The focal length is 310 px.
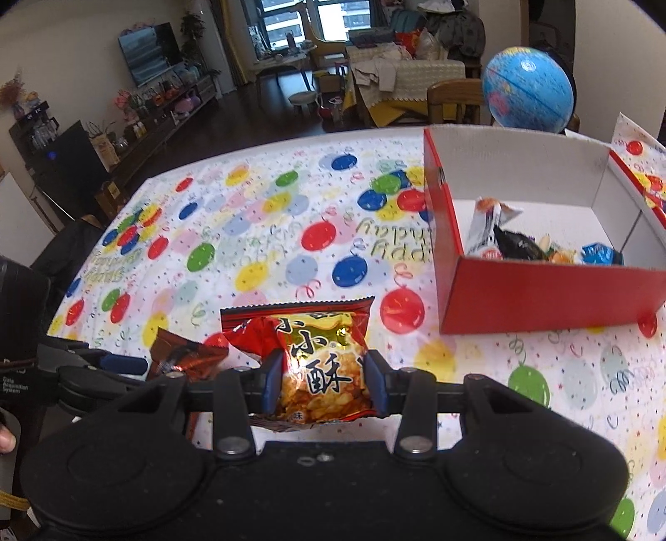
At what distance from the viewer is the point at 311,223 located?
1.318 feet

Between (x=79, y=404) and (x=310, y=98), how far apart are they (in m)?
2.94

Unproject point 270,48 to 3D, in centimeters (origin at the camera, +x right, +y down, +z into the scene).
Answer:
(-84.9, -354.9, 363.8)

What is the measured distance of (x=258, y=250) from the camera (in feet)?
1.28

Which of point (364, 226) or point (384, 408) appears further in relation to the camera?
point (364, 226)

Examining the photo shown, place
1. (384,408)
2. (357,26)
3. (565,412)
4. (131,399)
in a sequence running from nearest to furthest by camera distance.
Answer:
(131,399), (384,408), (565,412), (357,26)

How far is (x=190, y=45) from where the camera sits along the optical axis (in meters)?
2.98

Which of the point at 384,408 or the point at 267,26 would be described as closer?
the point at 384,408

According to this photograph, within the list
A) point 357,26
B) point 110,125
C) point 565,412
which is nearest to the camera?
point 565,412

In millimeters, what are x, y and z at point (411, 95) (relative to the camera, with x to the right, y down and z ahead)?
(521, -1169, 1619)

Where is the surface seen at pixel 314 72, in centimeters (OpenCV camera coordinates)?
(-15.1, -262.3, 321.3)

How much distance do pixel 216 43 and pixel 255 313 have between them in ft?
15.95

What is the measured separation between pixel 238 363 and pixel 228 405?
233 millimetres

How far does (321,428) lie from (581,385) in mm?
246

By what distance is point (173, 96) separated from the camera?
2.77 meters

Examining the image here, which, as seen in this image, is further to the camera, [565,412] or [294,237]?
[294,237]

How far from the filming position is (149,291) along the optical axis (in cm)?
38.1

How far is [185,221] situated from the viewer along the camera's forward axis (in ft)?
1.54

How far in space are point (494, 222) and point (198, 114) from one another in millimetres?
4167

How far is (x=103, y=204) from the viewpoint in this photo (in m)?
1.84

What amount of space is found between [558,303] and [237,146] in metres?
2.65

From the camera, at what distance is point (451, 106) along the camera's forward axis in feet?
5.30

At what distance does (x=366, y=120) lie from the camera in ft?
6.06
